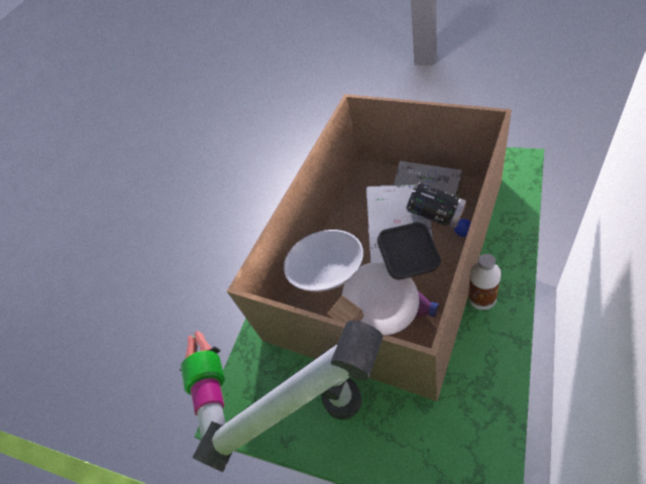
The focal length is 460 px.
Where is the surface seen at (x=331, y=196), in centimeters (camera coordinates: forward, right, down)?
(120.6, 2.2, -12.0)

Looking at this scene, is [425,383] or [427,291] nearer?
[425,383]

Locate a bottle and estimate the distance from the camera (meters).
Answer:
(483, 282), 0.903 meters

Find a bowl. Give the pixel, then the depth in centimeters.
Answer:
(323, 260), 98.9 centimeters

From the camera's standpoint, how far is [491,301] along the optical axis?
0.96 metres

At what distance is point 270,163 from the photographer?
2457mm

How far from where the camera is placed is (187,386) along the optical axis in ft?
2.83

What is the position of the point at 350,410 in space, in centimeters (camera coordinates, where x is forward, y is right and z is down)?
(88.1, 5.3, 32.2)

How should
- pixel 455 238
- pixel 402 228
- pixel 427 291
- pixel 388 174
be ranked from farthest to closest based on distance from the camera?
1. pixel 388 174
2. pixel 455 238
3. pixel 427 291
4. pixel 402 228

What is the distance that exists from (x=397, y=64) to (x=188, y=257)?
5.474 feet

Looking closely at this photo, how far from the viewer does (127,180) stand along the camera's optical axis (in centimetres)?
261.9

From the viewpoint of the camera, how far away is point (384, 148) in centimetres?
125.2

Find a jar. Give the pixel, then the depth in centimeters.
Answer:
(435, 205), 93.3 centimeters

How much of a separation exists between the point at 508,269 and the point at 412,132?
0.41m

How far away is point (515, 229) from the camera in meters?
1.08

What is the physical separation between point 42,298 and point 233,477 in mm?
1337

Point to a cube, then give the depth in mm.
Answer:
(345, 311), 850 mm

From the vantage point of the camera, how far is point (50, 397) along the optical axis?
6.162 ft

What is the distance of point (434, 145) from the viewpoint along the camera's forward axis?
117.1 centimetres

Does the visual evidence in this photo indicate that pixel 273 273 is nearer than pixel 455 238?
Yes

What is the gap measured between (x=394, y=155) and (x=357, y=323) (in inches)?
28.02
